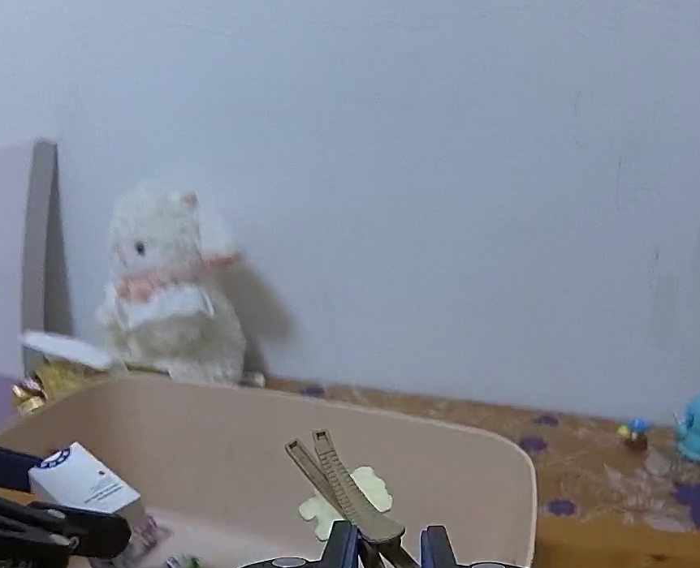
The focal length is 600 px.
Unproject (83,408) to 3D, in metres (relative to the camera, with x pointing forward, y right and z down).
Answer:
(0.362, -0.174, 0.074)

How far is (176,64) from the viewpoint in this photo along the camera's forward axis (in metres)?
0.62

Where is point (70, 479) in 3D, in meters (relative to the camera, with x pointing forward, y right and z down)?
(0.230, -0.121, 0.078)

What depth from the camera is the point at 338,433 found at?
0.34m

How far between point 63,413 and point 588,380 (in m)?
0.48

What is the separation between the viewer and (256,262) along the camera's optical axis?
64.5 centimetres

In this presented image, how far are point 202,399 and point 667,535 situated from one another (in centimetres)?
34.9

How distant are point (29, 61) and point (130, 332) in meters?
0.41

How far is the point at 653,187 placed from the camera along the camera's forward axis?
0.52m

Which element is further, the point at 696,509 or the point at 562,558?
the point at 696,509

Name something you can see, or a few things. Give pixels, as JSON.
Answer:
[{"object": "cream bow", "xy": [350, 497]}]

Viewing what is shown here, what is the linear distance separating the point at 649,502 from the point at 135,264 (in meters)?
0.50

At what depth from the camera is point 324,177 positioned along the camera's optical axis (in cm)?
60.3

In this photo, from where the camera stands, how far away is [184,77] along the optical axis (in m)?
0.62

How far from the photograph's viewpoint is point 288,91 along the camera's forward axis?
59.2 cm

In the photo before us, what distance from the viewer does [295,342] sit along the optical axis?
0.65 meters

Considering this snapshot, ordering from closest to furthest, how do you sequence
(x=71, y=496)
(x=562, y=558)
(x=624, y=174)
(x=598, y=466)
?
(x=71, y=496), (x=562, y=558), (x=598, y=466), (x=624, y=174)

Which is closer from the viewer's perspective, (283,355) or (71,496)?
(71,496)
